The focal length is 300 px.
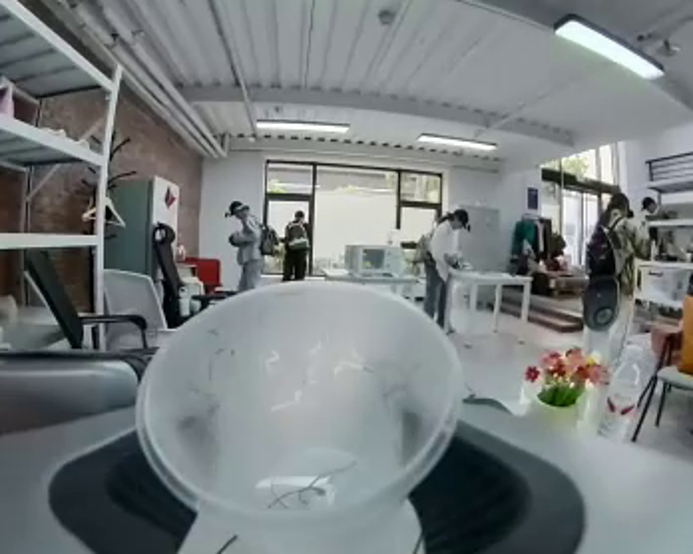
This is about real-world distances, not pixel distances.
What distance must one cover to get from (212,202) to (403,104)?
138.35 inches

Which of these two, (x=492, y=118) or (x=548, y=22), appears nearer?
(x=548, y=22)

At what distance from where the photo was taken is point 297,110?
12.632 feet

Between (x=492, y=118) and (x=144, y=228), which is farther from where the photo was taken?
(x=492, y=118)

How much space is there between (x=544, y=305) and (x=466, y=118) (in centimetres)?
313.1

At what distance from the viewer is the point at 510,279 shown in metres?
3.290

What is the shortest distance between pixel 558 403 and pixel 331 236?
495.8cm

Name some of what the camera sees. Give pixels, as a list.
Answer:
- clear plastic cup (299,437)

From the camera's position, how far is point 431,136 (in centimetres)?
384.3

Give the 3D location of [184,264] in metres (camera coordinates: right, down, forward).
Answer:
(-1.883, -0.129, 3.185)

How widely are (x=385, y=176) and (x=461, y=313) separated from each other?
2.733 meters

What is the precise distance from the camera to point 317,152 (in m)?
5.051

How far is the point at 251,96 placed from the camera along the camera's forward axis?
3121mm

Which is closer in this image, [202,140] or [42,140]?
[42,140]

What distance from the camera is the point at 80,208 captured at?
1820mm

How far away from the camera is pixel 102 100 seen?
1857mm

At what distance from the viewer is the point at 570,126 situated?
3.669m

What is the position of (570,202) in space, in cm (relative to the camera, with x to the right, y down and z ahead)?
(503.0, -154.7, 590.3)
